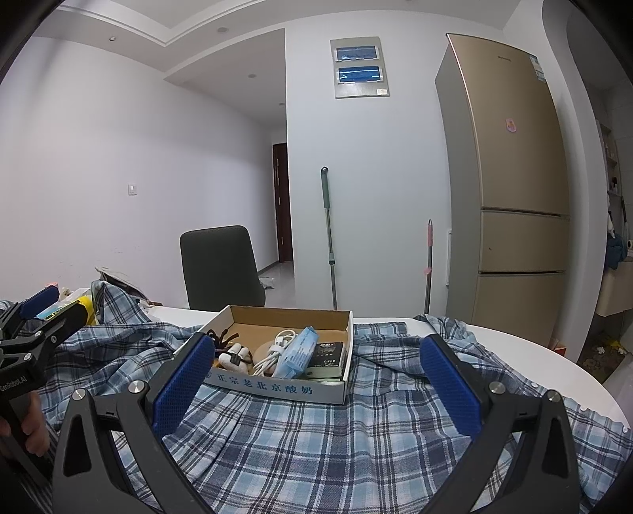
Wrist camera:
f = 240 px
camera distance the point at x=237, y=130 minus the point at x=338, y=138	1.67m
point-to-point distance the point at x=338, y=138–the point at x=414, y=342	1.29m
range to the point at x=195, y=173	2.25m
the point at x=135, y=161/the point at x=420, y=113 closer to camera	the point at x=420, y=113
straight-line distance the point at x=135, y=161 to the point at x=339, y=257	1.81m
the point at x=339, y=257 observed depth	1.45m
the point at x=414, y=342 depth from viewpoint	0.33m
